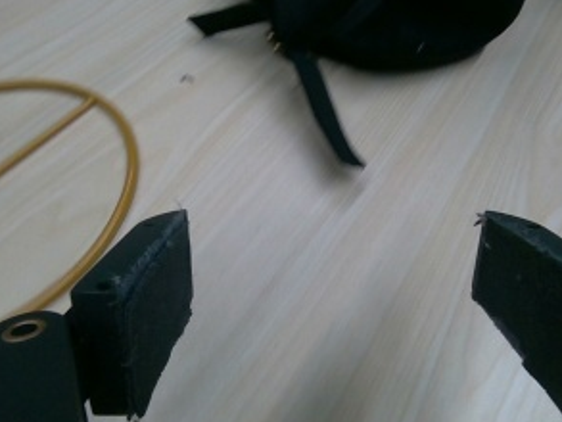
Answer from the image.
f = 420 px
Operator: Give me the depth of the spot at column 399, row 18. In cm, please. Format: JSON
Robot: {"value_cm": 24.6}
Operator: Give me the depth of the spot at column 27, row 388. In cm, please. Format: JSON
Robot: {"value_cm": 5.4}
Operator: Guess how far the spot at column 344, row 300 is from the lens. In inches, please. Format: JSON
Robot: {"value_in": 6.5}
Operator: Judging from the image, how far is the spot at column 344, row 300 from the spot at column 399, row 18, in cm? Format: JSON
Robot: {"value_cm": 17.7}
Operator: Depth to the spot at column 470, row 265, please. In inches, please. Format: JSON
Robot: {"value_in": 6.7}
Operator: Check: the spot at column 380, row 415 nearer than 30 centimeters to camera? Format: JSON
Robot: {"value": true}
